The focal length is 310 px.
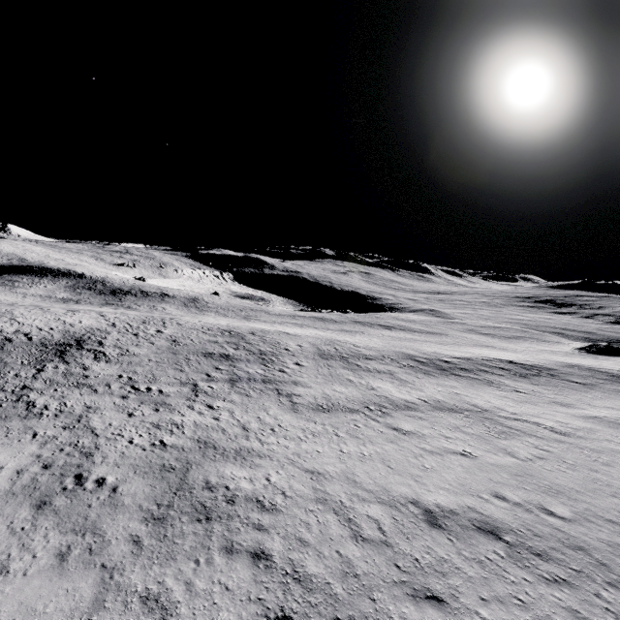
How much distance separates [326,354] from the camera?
1532 inches

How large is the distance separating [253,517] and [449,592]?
21.7 feet

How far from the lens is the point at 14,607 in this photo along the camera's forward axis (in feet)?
26.2

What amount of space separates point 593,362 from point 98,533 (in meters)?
60.8

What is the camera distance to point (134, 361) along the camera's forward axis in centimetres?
2973

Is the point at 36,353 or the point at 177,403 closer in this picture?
the point at 177,403

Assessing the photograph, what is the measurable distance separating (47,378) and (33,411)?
19.6 feet

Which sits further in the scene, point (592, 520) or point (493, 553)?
point (592, 520)

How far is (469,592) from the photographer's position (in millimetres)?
8719

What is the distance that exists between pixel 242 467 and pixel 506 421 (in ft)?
62.7

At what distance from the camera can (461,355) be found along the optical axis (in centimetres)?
4494

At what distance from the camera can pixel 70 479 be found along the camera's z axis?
13.5 metres

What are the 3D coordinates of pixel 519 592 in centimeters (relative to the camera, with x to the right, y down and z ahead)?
(593, 798, 877)

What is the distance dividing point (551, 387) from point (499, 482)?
25.1m

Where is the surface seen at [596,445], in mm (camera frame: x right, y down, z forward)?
(17603, 8310, 19062)

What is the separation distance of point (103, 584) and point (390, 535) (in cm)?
886

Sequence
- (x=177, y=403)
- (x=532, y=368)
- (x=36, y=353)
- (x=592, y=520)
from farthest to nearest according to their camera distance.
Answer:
(x=532, y=368) > (x=36, y=353) > (x=177, y=403) > (x=592, y=520)

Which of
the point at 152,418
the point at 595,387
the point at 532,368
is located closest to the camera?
the point at 152,418

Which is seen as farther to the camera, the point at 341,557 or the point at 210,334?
the point at 210,334

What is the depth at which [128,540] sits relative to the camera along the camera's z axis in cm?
1027

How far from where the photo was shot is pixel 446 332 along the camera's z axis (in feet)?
260

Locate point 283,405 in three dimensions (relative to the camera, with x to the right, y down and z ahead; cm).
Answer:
(-198, 711, 2309)

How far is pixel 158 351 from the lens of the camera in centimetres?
3328
